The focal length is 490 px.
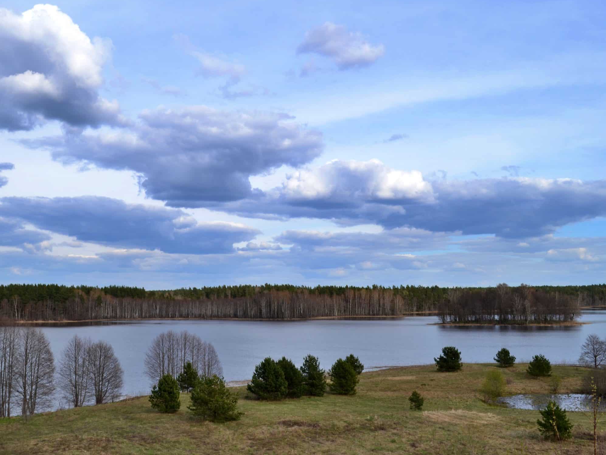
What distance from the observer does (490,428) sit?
2607 cm

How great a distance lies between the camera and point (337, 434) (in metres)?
24.4

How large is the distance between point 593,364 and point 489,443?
51.0 metres

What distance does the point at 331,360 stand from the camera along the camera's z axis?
72037mm

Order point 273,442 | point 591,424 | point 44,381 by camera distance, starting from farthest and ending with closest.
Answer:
1. point 44,381
2. point 591,424
3. point 273,442

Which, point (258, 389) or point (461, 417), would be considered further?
point (258, 389)

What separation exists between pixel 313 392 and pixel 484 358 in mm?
47449

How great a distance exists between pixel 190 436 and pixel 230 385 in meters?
30.4

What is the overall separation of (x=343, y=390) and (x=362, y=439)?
677 inches

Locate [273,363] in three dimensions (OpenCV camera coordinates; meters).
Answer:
(-2.28, 10.14, 36.72)

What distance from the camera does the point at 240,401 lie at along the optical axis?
34.8 metres

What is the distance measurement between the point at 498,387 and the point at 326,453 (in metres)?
26.1

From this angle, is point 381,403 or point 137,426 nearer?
point 137,426

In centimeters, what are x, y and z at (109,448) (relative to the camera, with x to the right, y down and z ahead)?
(-844, 963, 2104)

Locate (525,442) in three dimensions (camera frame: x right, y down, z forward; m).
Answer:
(9.68, 9.41, 22.25)

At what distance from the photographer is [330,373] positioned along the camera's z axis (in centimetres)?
4276

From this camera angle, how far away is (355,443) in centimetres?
2248

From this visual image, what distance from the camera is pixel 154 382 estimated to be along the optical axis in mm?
62825

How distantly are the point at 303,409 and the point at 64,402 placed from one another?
40121 millimetres

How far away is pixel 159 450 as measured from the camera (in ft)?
68.9

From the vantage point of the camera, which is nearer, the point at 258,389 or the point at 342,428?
the point at 342,428

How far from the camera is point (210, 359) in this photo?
219 ft

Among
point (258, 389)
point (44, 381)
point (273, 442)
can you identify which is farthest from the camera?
point (44, 381)
